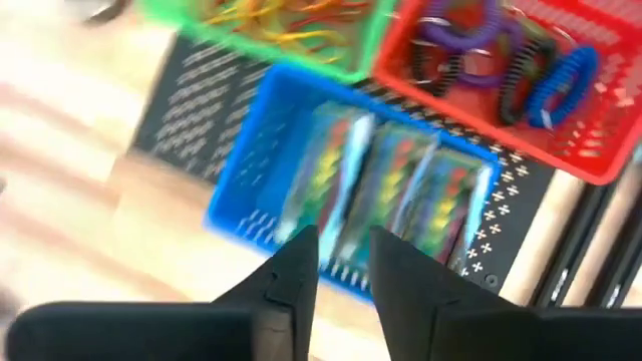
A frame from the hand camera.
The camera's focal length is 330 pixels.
Question: Need to move the gripper away from the blue basket at (246, 206) — which way sideways should it go?
Answer: Right.

Question: In the camera view, which horizontal direction from the red basket at (585, 148) is the gripper in?
Answer: Left.

Question: Quick one: down or up in the image to get the gripper lined up with the green basket at (348, 75)?
Answer: Up.

Question: In the picture, would the blue basket at (246, 206) be moved right or left to get to the green basket at (348, 75)?
Answer: Right.

Question: Considering only the image's vertical axis, to reach the blue basket at (246, 206), which way does the red basket at (585, 148) need to move?
Answer: Down.

Question: If the gripper moves 7 cm straight forward, do its fingertips overshoot the position level with the blue basket at (246, 206)? (yes/no)
Answer: No.

